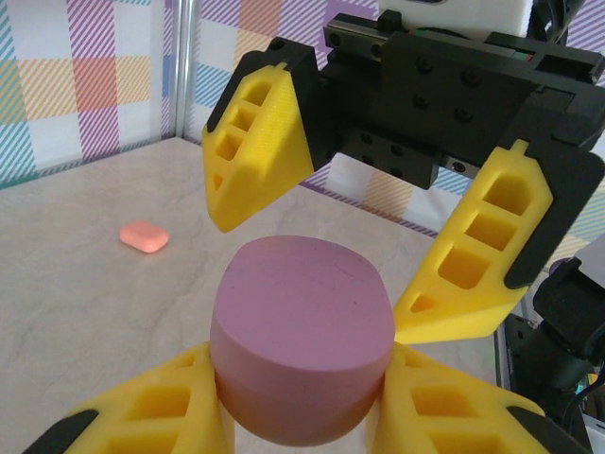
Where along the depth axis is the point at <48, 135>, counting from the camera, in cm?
The camera sees the point at <48, 135> at a depth of 60.3 centimeters.
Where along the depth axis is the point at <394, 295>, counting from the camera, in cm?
The camera sees the point at <394, 295> at a depth of 52.2 centimeters.
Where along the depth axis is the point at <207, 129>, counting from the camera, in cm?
The camera sees the point at <207, 129> at a depth of 14.7 centimeters.
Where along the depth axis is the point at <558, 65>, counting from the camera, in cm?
The camera sees the point at <558, 65> at a depth of 11.2 centimeters.
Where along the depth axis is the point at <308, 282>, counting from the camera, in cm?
The camera sees the point at <308, 282> at a depth of 8.4 centimeters.
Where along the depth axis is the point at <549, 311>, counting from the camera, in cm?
The camera sees the point at <549, 311> at a depth of 39.2 centimeters.
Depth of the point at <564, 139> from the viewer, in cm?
The camera is separated from the point at <564, 139> by 9.6 centimeters.
